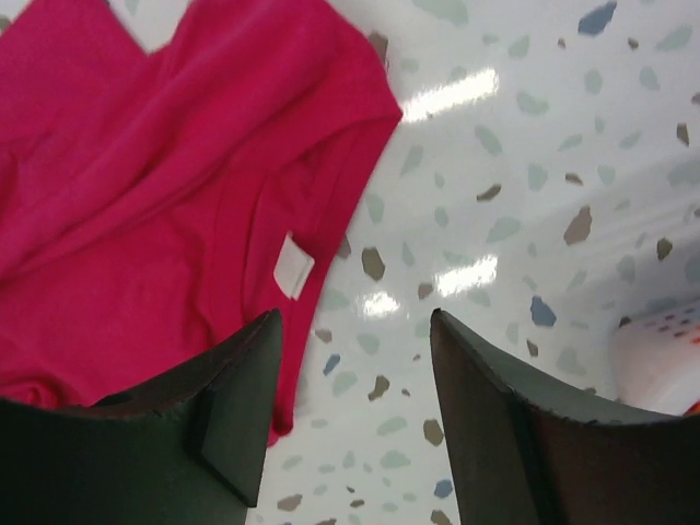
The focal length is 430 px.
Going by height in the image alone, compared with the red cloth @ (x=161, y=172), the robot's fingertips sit lower.
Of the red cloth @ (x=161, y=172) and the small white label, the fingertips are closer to the small white label.
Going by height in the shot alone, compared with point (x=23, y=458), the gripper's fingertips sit higher.
